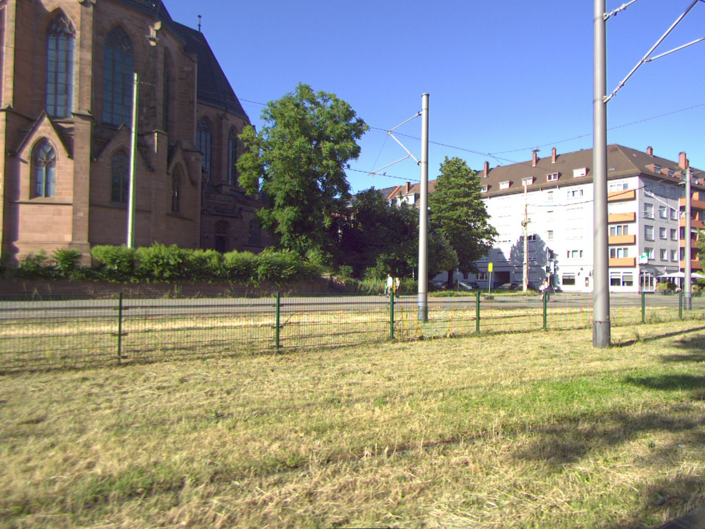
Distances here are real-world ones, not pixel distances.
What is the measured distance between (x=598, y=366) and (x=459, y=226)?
46.0 m

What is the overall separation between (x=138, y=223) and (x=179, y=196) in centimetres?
489

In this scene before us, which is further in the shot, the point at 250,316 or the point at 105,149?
the point at 105,149

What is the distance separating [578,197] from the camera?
61.4m

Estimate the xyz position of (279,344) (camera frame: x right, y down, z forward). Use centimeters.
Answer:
(-145, 155, 876)

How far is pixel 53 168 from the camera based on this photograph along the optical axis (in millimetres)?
29882

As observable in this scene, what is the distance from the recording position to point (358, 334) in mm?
10547

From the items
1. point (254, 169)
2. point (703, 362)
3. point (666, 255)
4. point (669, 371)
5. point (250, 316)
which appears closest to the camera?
point (669, 371)

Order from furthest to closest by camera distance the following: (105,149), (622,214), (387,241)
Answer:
(622,214) > (387,241) > (105,149)

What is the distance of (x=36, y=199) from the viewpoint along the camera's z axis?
2966 centimetres

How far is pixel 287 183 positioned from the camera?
35.1 m

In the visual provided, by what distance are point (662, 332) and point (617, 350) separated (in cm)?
458

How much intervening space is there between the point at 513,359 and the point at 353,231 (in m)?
36.0

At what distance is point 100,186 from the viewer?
101 ft

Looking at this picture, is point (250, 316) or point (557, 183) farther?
point (557, 183)

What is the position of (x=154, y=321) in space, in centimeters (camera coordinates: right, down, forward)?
(-597, 165, 1335)

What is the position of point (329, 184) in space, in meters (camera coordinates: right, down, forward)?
(-1.86, -6.29, 35.91)

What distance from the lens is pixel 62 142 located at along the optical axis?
2982 centimetres

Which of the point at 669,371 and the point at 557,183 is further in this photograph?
the point at 557,183

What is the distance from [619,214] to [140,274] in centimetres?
5739

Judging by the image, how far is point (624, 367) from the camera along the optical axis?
7.08 metres

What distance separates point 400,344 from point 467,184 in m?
48.8

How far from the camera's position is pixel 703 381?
595 centimetres
